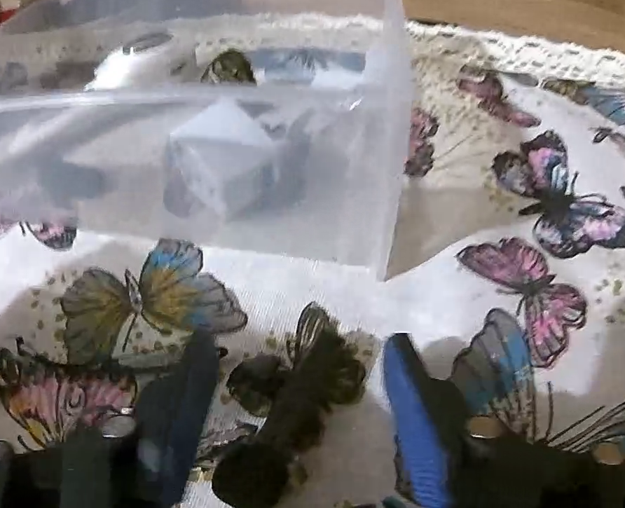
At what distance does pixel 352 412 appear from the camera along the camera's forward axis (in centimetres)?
12.6

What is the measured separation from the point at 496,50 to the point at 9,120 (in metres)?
0.29

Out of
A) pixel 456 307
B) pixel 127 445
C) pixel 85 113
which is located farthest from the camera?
pixel 456 307

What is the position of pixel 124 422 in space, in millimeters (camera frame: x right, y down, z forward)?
(-38, 35, 78)

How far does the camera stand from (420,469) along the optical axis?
78mm

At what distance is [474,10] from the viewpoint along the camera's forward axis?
0.31 m

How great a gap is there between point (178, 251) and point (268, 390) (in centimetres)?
7.0

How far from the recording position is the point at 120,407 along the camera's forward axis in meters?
0.13

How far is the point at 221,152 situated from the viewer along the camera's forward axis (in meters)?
0.13

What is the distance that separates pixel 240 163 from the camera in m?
0.13

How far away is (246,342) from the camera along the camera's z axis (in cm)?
14.2

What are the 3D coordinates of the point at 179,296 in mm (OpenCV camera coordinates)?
(-49, 16, 155)

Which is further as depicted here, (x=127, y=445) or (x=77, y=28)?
(x=77, y=28)

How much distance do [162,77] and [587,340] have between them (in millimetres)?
245

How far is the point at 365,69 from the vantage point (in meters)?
0.26

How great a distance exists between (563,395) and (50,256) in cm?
21.3

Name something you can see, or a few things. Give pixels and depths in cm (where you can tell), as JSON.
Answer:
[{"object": "butterfly-print cloth", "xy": [590, 266], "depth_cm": 15.4}, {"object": "small white cube", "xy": [225, 161], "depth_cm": 12.9}, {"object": "clear plastic bin", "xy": [197, 140]}]
